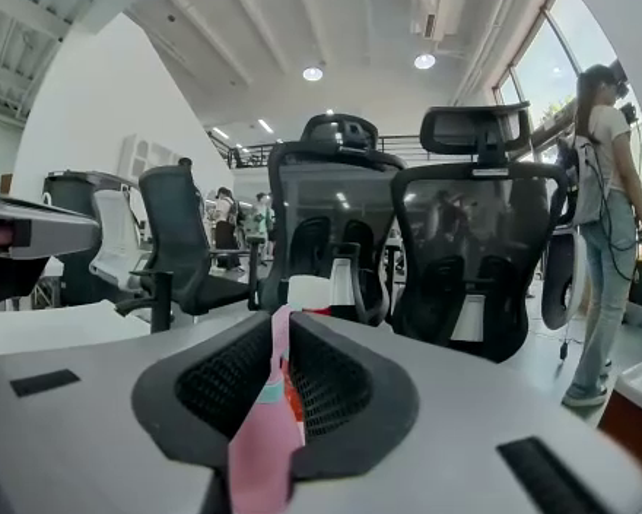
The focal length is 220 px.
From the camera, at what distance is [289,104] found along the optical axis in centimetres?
491.9

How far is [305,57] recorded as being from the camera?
4175 millimetres

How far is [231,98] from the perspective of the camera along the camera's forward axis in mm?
4945

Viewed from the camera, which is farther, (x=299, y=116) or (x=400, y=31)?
(x=299, y=116)

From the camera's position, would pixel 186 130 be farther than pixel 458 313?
Yes

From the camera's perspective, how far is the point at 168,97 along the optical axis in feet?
7.623

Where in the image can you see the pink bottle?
[260, 453]

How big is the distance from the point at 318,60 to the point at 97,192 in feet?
19.133

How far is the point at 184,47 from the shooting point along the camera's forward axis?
318.1cm

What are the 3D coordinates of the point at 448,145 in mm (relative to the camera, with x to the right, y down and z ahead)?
(383, -300, 556)

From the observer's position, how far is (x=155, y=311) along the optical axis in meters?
0.360

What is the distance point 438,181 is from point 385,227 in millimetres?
285

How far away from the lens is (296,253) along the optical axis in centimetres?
77.5

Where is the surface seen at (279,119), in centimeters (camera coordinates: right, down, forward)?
(-103.8, -370.5, 510.8)

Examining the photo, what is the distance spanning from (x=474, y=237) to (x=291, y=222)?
22.32 inches

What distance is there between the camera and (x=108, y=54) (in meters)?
1.157

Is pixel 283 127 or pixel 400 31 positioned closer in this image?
pixel 400 31

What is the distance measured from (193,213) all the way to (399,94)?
5.617m
